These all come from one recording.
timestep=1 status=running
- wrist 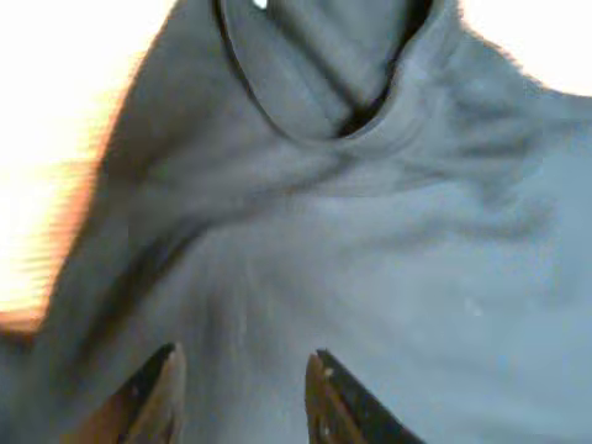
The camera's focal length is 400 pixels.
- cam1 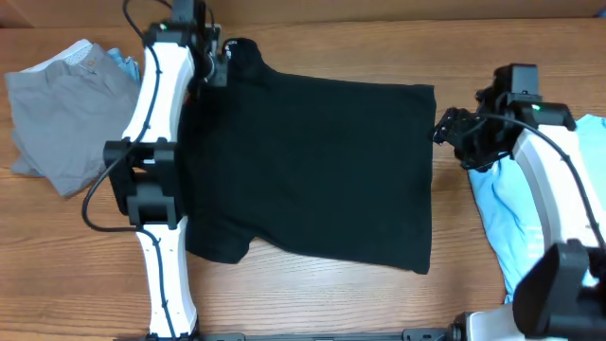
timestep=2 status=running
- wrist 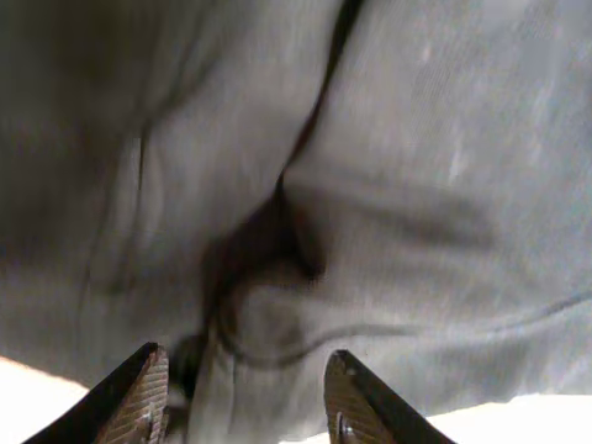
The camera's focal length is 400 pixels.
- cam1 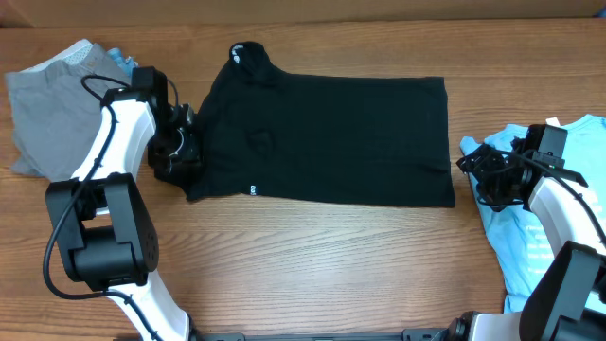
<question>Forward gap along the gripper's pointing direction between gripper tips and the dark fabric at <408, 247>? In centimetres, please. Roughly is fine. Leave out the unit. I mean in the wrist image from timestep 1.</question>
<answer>9</answer>
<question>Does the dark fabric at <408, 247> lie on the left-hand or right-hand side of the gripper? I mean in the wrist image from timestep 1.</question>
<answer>right</answer>
